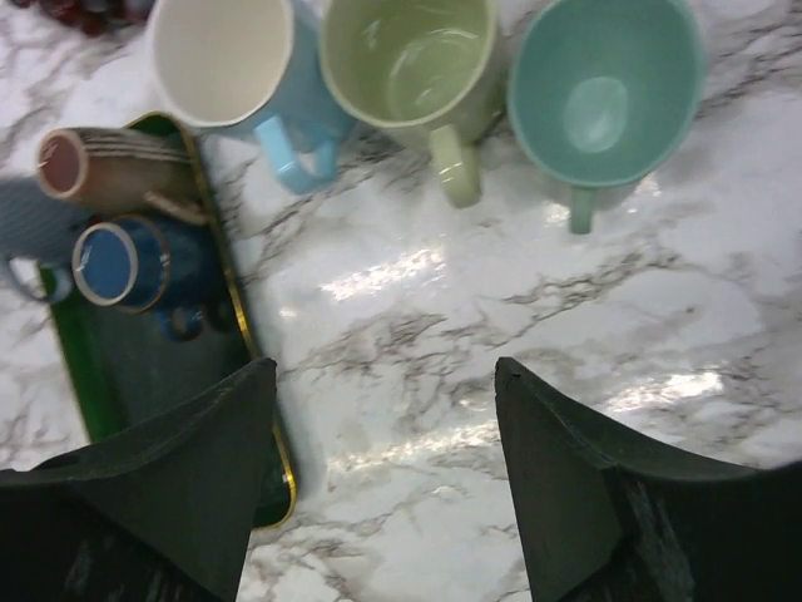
Does nudging the handle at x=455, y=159 on its left side, as the camera sees it, move it farther or closer, relative to the dark blue mug? -> Farther.
If a horizontal line swept up the image from its bottom edge, which would it touch first, the dark blue mug or the handle? -> The dark blue mug.
Turning the picture 90 degrees anticlockwise into portrait, which half would hold the dark blue mug, the top or bottom? -> Bottom.
If the items were listed from top to bottom as they appear in the image, would the handle come after the dark blue mug? -> No.
